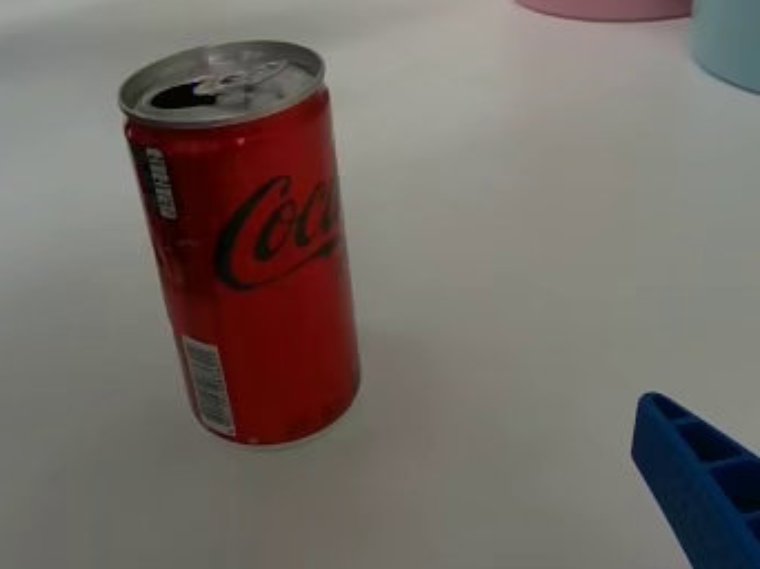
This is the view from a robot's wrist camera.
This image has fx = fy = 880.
- distance from camera to the can: 8 in
- the can length: 4 in
- the can span across: 2 in
